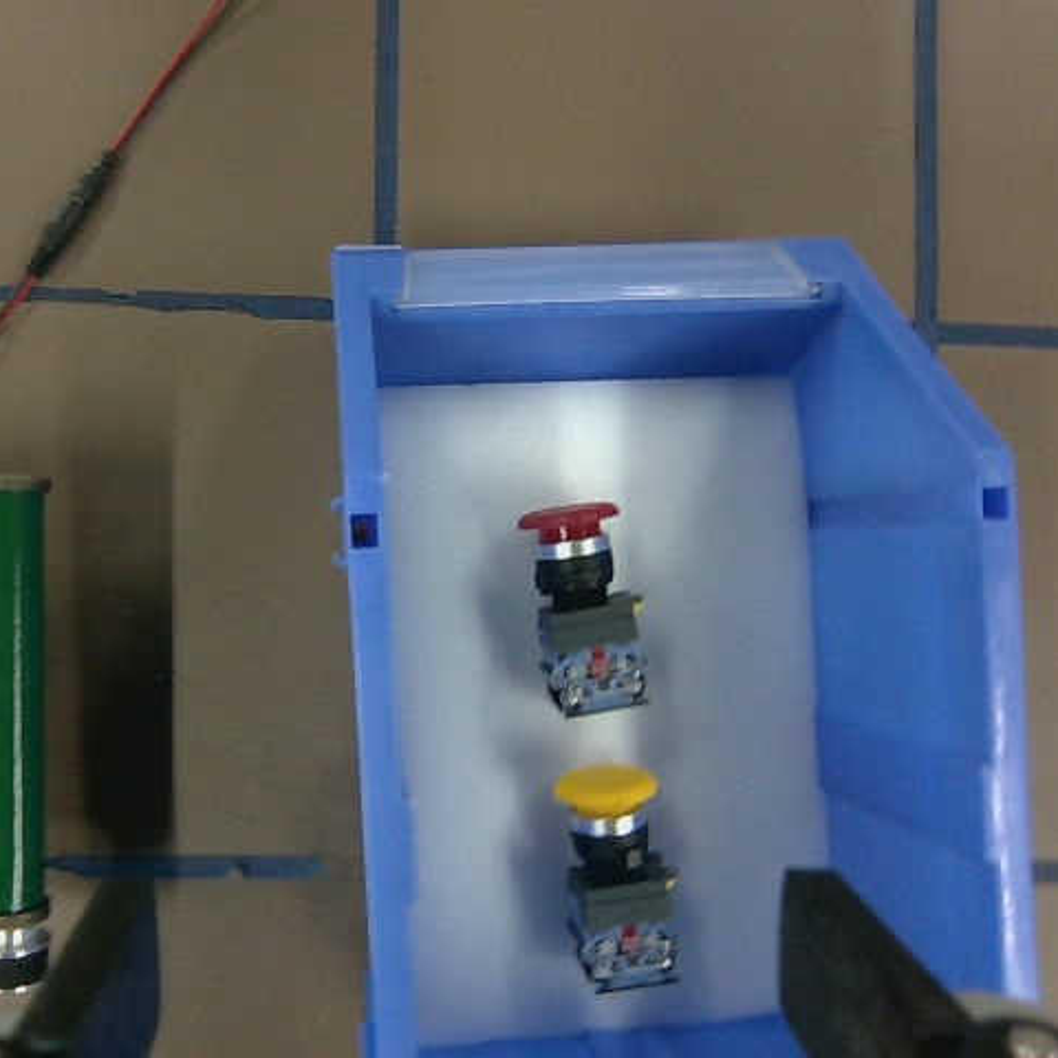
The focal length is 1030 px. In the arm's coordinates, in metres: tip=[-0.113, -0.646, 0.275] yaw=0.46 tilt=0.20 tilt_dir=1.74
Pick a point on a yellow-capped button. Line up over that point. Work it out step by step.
Yellow-capped button: at (607, 792)
Where the gripper would land: (404, 764)
Gap right in the image ≈ 0.081 m
Gap up in the image ≈ -0.024 m
Image right, in the arm's axes = (cos(yaw), sin(yaw)) = (cos(0.46), sin(0.46)) = (0.896, 0.444)
Image up, in the arm's axes = (-sin(yaw), cos(yaw)) = (-0.444, 0.896)
Move = gap right · image right + gap up · image up = 0.081 · (0.896, 0.444) + (-0.024) · (-0.444, 0.896) = (0.083, 0.014) m
Goal = tip + move = (-0.113, -0.646) + (0.083, 0.014) = (-0.030, -0.632) m
Length of the move = √(0.083² + 0.014²) = 0.084 m
Lined up already (within 0.02 m)? 0.084 ≥ 0.02, so no
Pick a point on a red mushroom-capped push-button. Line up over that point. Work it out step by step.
Red mushroom-capped push-button: at (556, 523)
Where the gripper would land: (404, 764)
Gap right in the image ≈ 0.063 m
Gap up in the image ≈ 0.076 m
Image right, in the arm's axes = (cos(yaw), sin(yaw)) = (cos(0.46), sin(0.46)) = (0.896, 0.444)
Image up, in the arm's axes = (-sin(yaw), cos(yaw)) = (-0.444, 0.896)
Move = gap right · image right + gap up · image up = 0.063 · (0.896, 0.444) + 0.076 · (-0.444, 0.896) = (0.023, 0.096) m
Goal = tip + move = (-0.113, -0.646) + (0.023, 0.096) = (-0.090, -0.550) m
Length of the move = √(0.023² + 0.096²) = 0.099 m
Lined up already (within 0.02 m)? 0.099 ≥ 0.02, so no
